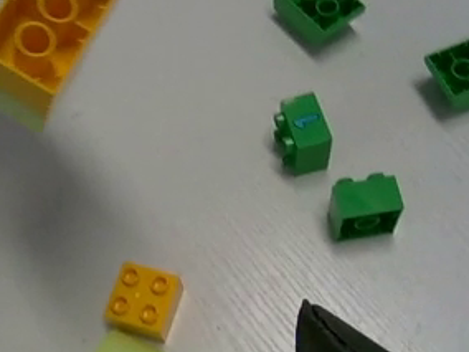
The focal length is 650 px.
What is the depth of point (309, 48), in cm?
39.9
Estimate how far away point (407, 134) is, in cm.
36.7
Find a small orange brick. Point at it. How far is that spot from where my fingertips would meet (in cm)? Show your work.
Where the fingertips would meet: pixel (134, 320), depth ~ 14.9 cm
Small orange brick: pixel (144, 299), depth ~ 33.2 cm
Forward = object depth - fingertip depth = 33.2 - 14.9 = 18.3 cm
Right of the fingertips ~ -0.3 cm
Down from the fingertips ~ 1.0 cm
Straight-line distance = sqrt(forward**2 + right**2 + down**2) = sqrt(18.3**2 + (-0.3)**2 + 1.0**2) = 18.3 cm
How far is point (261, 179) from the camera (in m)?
0.369
